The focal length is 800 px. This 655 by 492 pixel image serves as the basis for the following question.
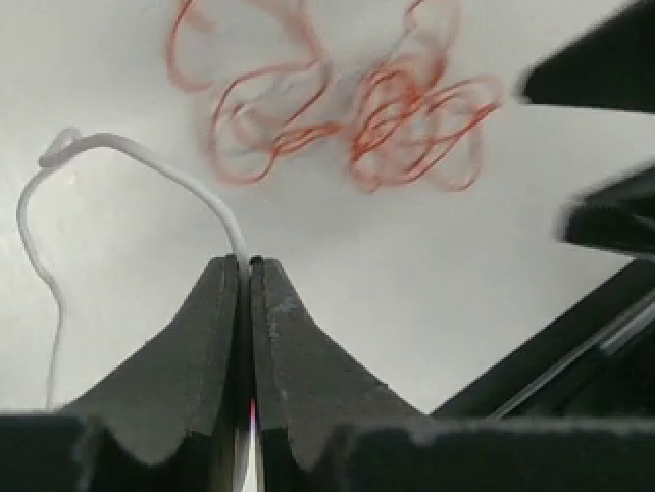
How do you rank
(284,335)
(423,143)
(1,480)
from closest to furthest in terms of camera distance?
(1,480), (284,335), (423,143)

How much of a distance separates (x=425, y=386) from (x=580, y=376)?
13.1 cm

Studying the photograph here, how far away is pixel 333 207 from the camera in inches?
18.99

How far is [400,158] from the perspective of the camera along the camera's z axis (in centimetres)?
50.8

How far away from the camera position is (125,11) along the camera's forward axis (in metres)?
0.415

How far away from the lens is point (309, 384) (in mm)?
88

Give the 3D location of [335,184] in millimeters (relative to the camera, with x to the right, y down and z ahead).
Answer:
(4, -37, 482)

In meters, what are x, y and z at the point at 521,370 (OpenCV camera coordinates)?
(0.129, 0.083, 0.562)

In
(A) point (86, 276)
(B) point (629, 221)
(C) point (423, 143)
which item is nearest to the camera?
(B) point (629, 221)

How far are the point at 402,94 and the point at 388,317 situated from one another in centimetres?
14.0

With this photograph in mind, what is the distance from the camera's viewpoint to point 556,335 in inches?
22.80

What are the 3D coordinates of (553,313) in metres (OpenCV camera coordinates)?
(0.156, 0.046, 0.577)

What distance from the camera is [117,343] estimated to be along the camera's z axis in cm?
41.4

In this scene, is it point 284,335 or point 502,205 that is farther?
point 502,205

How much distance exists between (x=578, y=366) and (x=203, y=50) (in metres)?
0.342

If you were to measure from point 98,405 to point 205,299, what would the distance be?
4.0cm

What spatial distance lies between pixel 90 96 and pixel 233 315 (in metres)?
0.323

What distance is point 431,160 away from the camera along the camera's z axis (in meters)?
0.521

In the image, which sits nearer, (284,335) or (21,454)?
(21,454)

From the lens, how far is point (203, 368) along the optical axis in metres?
0.093

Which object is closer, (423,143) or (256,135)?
(256,135)

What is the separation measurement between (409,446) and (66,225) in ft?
1.281

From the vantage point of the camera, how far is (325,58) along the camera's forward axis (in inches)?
18.89
